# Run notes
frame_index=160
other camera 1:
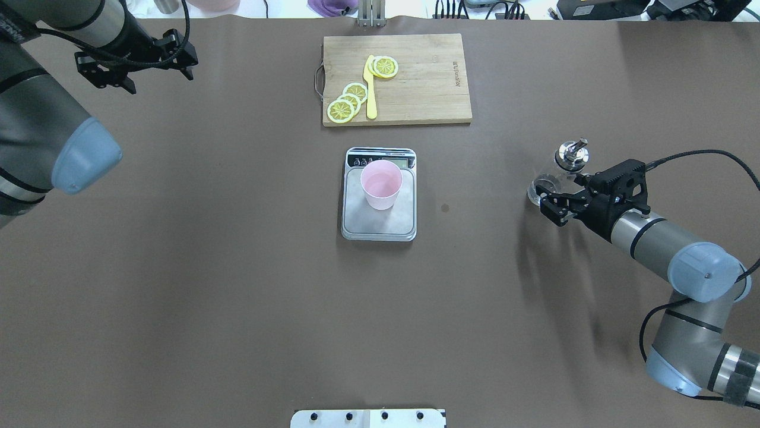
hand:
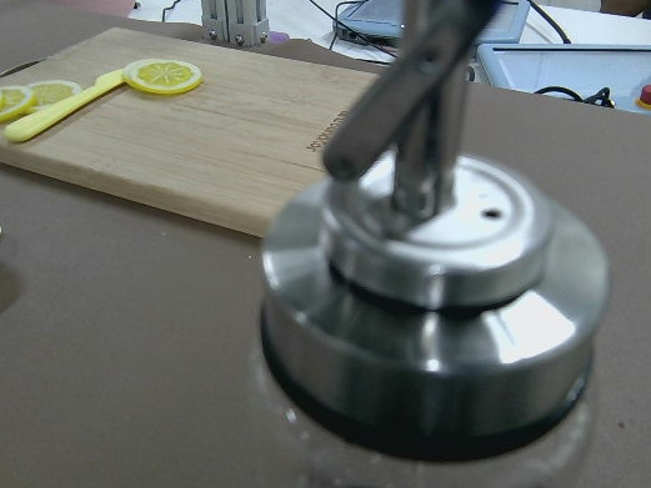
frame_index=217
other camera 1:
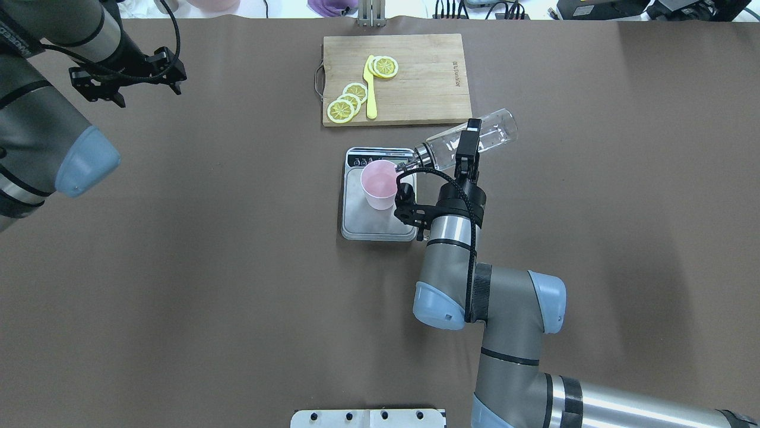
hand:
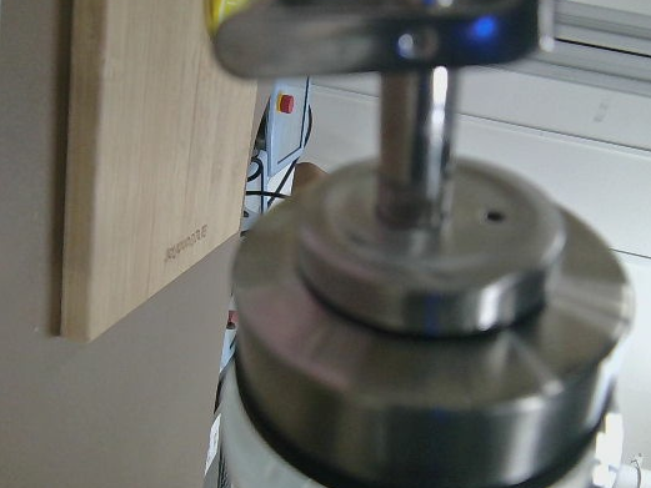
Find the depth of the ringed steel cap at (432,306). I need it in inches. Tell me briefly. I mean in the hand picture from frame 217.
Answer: Maybe 4.5in.
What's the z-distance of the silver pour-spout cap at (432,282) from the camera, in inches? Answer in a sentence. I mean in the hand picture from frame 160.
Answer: I'd say 5.5in.
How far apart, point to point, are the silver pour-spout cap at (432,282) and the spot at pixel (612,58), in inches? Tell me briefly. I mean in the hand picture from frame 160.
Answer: Close to 32.0in.
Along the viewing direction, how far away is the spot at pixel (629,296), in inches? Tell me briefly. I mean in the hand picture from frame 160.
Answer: Depth: 12.3in.
